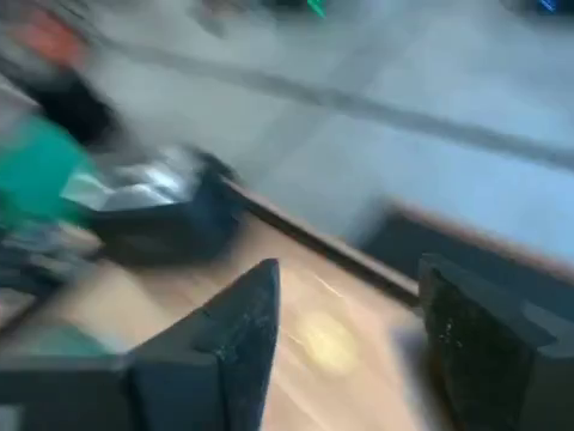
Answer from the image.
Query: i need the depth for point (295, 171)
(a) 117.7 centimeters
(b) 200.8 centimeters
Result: b
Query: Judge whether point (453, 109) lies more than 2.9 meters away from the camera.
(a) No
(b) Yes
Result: a
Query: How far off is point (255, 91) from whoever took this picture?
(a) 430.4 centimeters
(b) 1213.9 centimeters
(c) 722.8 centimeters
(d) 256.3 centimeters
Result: d
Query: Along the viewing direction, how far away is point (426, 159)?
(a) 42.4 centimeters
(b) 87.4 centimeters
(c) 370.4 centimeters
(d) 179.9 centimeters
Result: d
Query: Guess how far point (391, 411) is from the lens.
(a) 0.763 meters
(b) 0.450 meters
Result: b
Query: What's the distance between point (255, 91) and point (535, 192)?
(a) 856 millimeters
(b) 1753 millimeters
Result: b
